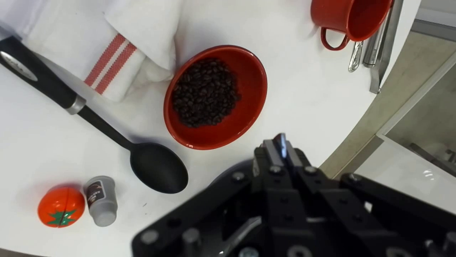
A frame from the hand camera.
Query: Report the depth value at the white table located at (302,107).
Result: 54.9 cm
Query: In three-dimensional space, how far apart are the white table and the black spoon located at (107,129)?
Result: 37.8 cm
